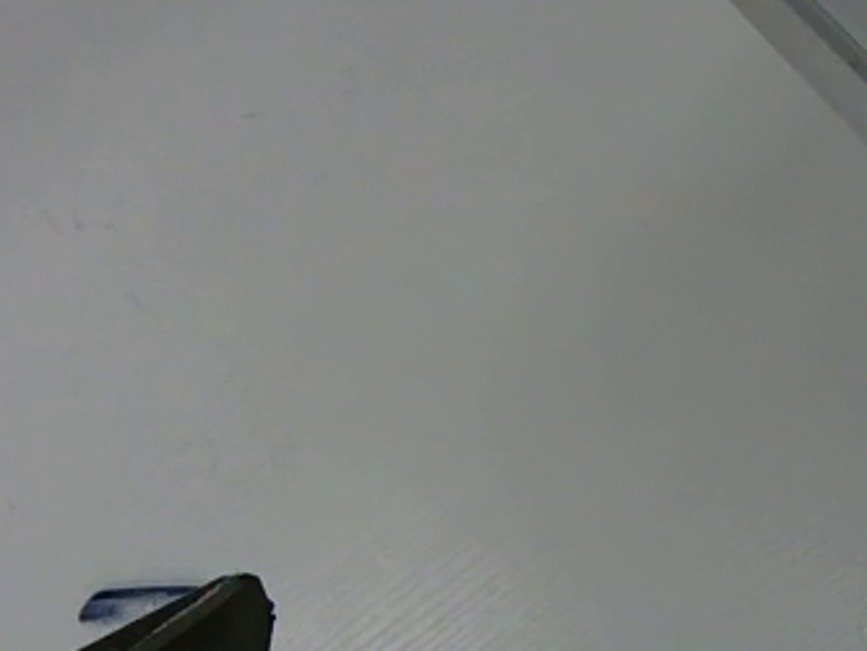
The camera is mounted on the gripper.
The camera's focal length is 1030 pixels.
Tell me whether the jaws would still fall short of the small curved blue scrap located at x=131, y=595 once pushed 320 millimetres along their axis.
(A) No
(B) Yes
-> A
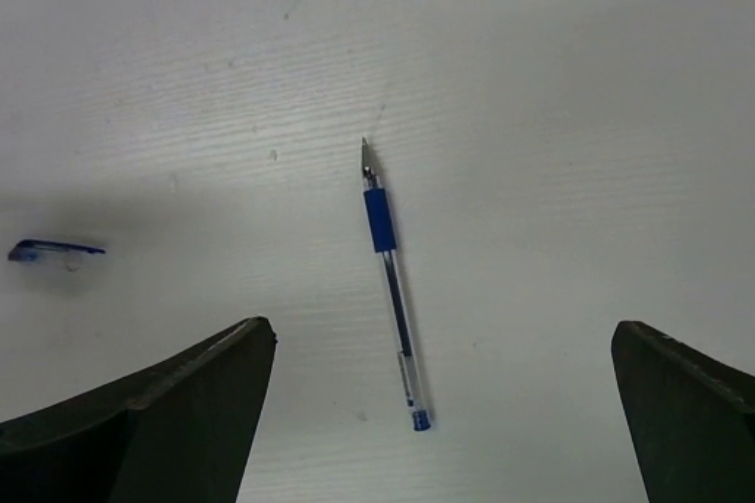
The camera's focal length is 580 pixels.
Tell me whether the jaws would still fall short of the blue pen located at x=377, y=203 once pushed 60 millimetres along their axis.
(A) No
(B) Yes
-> B
